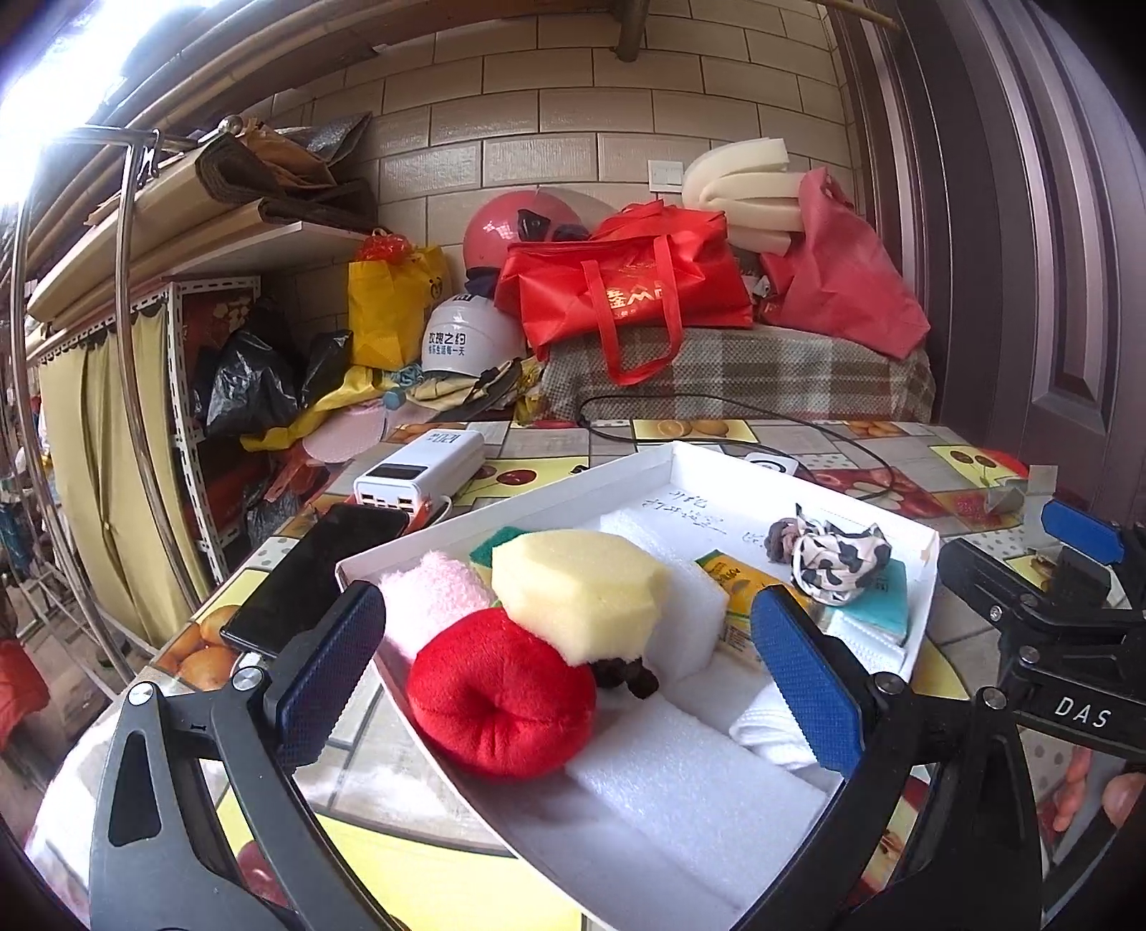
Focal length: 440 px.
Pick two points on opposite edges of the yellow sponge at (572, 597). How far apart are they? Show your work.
Physical size ≈ 6.0 cm
Opposite edges: (497, 597), (668, 597)
Size in the image = 668 − 497 = 171 px
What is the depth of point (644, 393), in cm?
69.0
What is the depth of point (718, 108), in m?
0.756
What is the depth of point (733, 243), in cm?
72.2
